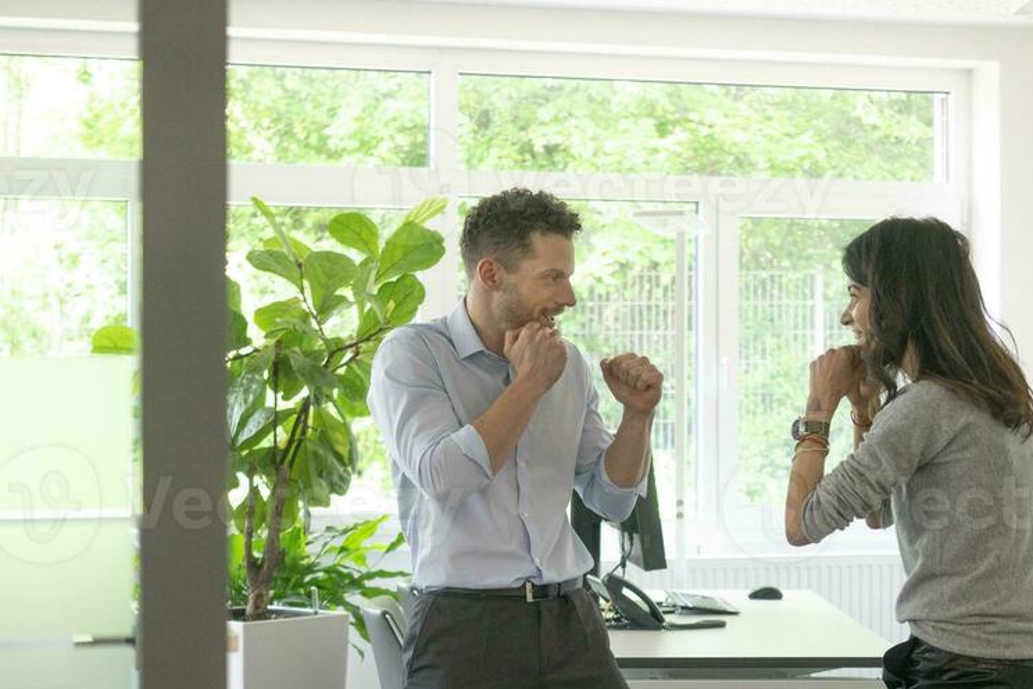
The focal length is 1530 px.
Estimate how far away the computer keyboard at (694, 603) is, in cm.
381.4
